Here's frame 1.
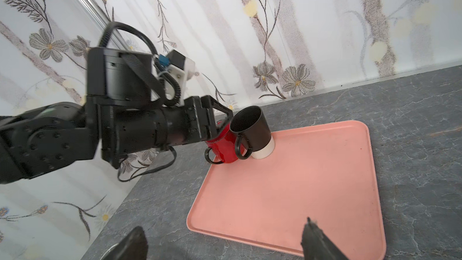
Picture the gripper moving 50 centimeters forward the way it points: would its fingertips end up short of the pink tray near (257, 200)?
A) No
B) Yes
A

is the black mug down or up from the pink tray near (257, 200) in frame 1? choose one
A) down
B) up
B

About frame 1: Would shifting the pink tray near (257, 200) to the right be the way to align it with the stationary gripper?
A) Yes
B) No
B

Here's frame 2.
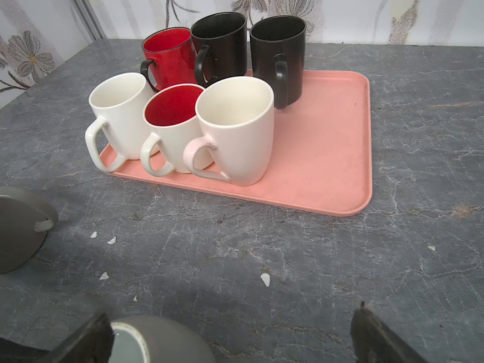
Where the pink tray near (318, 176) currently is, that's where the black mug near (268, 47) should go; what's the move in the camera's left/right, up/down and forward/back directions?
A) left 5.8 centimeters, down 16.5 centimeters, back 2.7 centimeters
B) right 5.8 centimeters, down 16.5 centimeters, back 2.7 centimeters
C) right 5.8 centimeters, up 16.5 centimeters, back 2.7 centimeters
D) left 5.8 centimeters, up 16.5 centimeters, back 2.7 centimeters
B

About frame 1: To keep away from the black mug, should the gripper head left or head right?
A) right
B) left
B

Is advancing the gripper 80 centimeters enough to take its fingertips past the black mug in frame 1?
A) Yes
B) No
A

